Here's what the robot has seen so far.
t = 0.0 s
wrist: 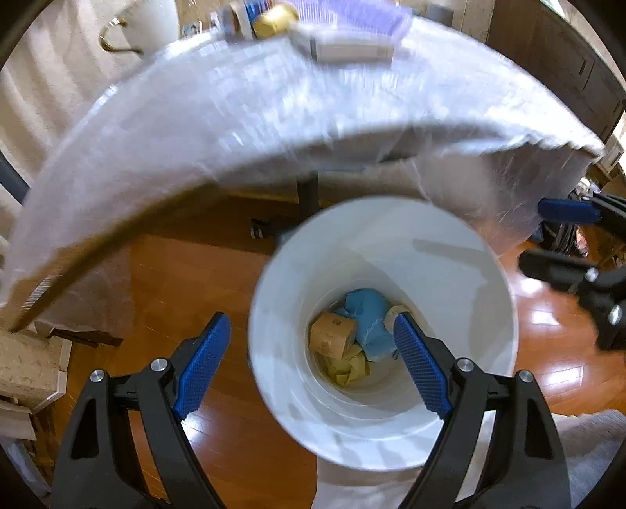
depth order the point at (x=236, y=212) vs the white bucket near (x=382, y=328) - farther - The point at (x=236, y=212).
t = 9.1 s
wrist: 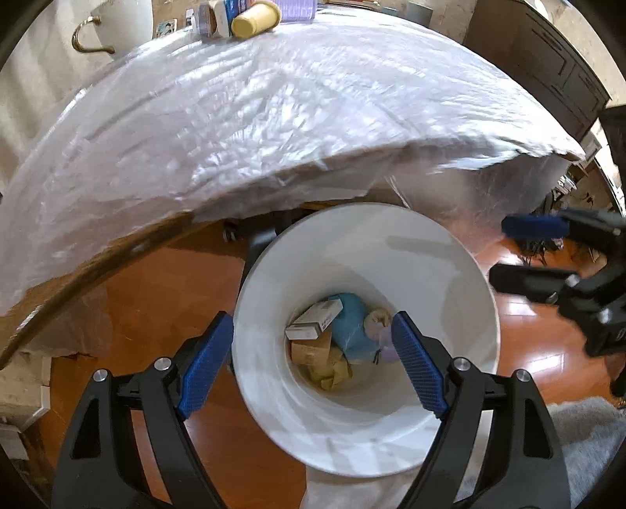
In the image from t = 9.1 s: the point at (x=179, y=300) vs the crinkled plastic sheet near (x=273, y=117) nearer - The crinkled plastic sheet near (x=273, y=117).
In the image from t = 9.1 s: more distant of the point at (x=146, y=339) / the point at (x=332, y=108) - The point at (x=146, y=339).
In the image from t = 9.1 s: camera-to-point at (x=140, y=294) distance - 101 centimetres.
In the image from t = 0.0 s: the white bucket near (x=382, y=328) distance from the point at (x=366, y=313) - 4 centimetres.
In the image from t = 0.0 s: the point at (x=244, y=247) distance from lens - 117 centimetres.
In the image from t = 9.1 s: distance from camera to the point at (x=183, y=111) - 11 centimetres.
